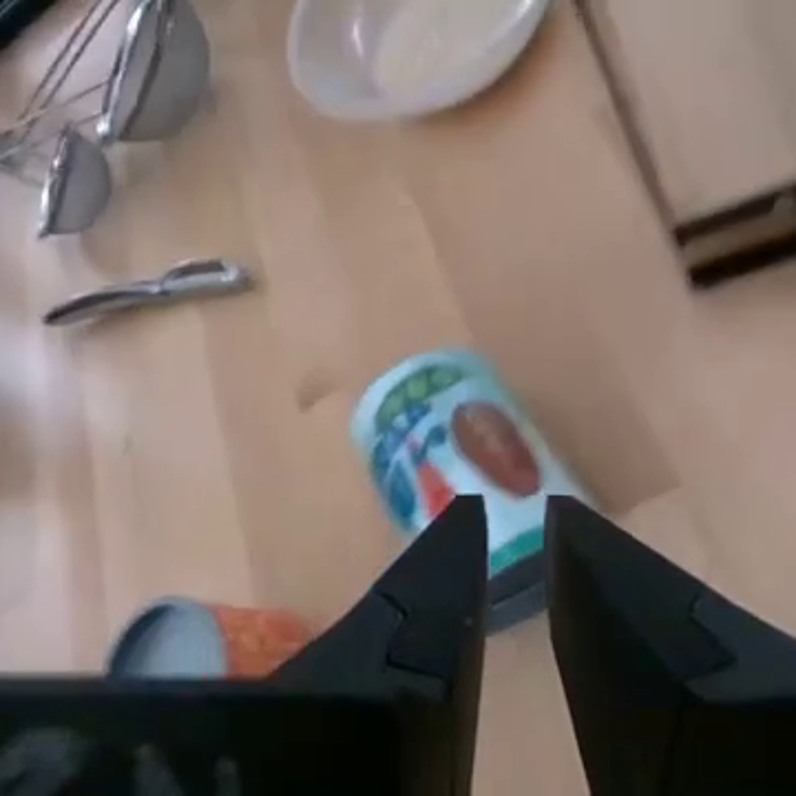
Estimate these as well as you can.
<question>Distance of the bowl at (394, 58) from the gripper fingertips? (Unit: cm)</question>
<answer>Estimated at 34.2 cm.</answer>
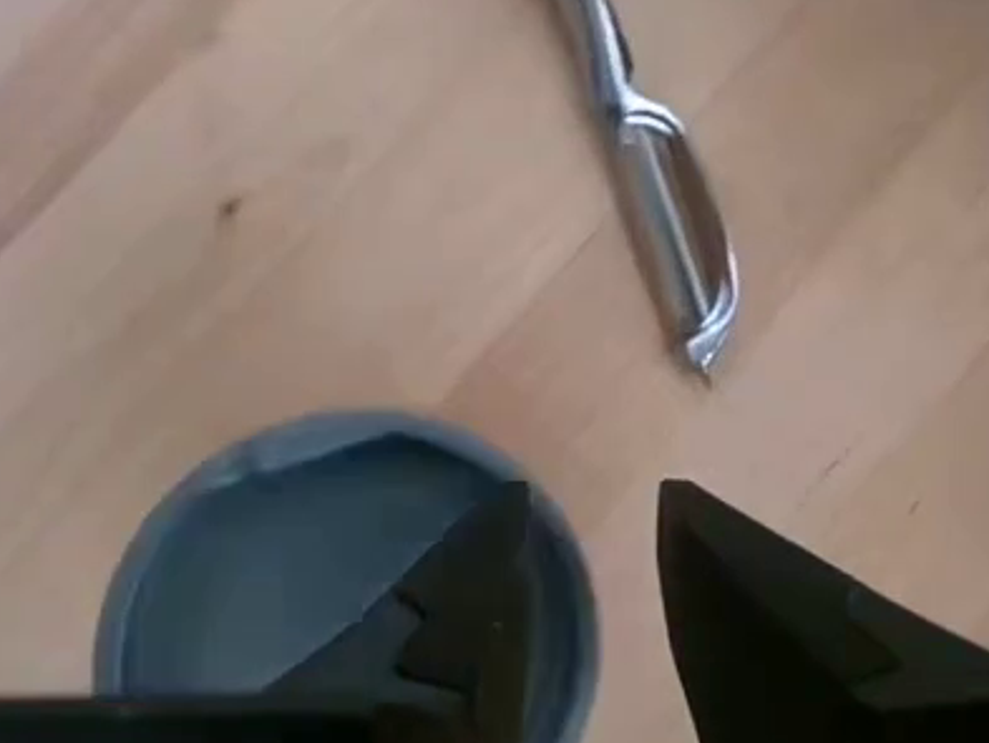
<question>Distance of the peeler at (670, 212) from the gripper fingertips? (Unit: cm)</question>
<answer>Estimated at 9.7 cm.</answer>
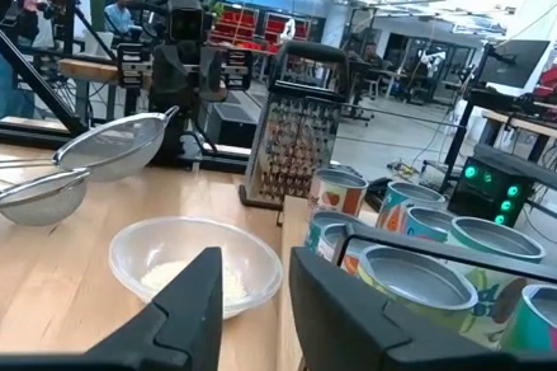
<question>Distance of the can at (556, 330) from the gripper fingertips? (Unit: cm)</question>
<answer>Estimated at 19.0 cm.</answer>
